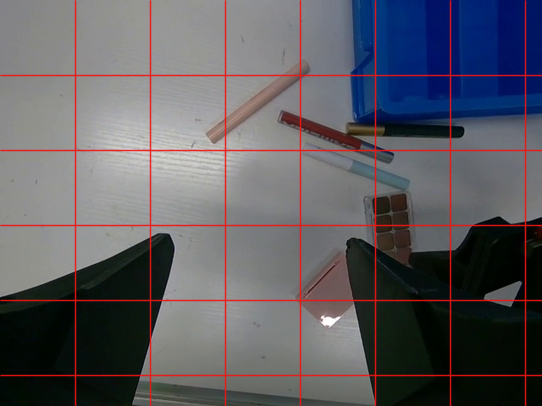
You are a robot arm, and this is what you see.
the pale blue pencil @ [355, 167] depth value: 362mm
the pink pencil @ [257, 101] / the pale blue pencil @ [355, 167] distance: 126mm
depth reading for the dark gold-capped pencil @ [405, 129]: 357mm
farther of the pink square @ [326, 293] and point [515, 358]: The pink square @ [326, 293]
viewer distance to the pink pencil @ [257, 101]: 350mm
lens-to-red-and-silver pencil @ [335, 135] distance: 352mm
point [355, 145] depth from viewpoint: 354mm
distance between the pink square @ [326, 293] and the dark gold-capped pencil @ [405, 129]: 198mm
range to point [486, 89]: 368mm
